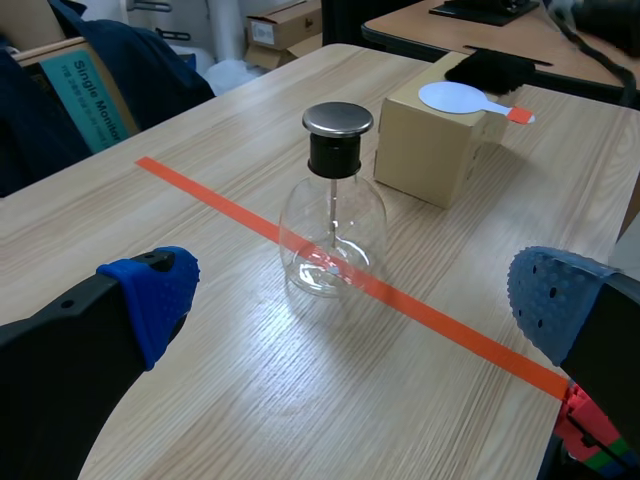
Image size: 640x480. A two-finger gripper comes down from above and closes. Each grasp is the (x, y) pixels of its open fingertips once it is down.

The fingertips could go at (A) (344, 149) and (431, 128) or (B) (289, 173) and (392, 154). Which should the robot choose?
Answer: B

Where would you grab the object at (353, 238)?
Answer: [[282, 163], [392, 160]]

